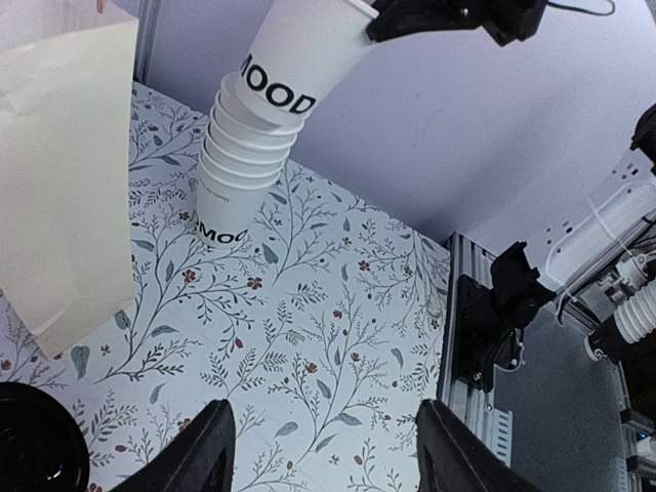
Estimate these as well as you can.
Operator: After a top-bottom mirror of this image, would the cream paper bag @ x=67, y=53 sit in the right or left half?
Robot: Left.
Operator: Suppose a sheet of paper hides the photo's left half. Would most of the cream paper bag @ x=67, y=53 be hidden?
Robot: Yes.
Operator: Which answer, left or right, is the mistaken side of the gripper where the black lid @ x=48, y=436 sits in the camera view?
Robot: Right.
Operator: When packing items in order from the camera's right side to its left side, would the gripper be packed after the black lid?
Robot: No.
